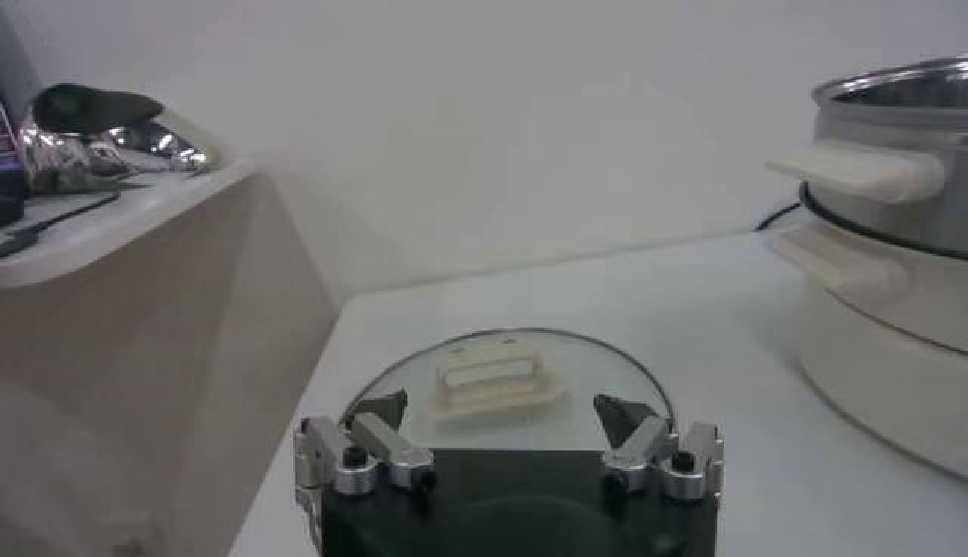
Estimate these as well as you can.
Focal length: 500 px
[request] What is the true length of the handle at pixel 852,271, not its size in pixels, in millimetres?
[reply] 81 millimetres
[request] How much distance separates the camera from the lid at pixel 502,389, in millimetres?
[reply] 403 millimetres
